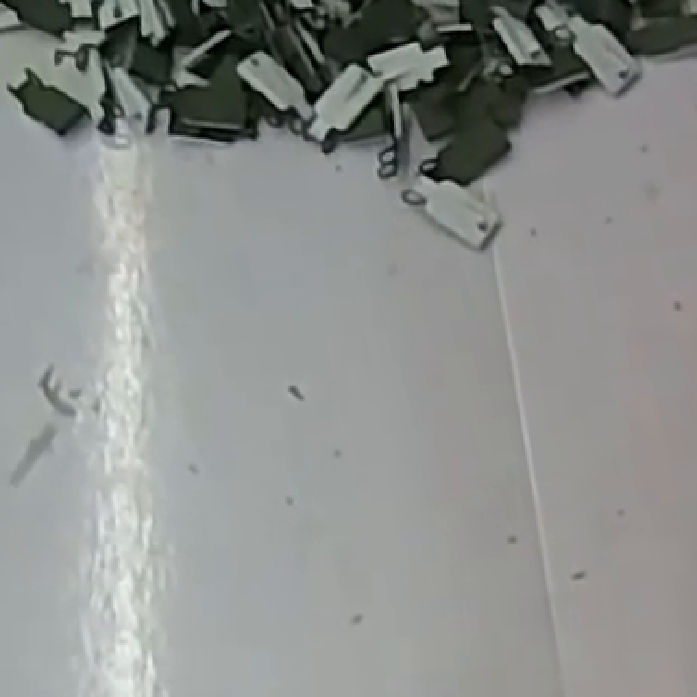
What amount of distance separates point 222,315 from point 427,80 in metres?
0.050

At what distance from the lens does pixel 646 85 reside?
21.2 centimetres

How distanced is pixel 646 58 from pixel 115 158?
9.0 centimetres

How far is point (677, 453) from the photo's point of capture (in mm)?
187

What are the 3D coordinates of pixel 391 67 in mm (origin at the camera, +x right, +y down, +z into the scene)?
(7, -46, 206)

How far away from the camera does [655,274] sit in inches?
7.81

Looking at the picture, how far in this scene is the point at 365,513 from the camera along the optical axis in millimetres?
183

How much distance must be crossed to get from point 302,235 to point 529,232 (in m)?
0.036

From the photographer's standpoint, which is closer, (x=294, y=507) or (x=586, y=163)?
(x=294, y=507)

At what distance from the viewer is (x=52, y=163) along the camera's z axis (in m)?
0.208

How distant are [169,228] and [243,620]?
63 mm

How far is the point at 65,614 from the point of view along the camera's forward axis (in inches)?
6.98

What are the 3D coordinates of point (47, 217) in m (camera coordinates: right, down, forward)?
(-0.049, -0.021, 0.205)

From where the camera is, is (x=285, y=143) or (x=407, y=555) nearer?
(x=407, y=555)

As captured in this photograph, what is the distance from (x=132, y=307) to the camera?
0.645 ft

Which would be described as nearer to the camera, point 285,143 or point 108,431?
point 108,431

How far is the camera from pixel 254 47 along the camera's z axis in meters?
0.207

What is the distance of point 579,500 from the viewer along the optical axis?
0.603ft

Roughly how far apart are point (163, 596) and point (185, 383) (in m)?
0.031

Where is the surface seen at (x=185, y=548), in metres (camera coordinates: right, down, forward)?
(-0.023, 0.027, 0.180)

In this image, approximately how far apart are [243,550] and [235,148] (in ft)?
0.218
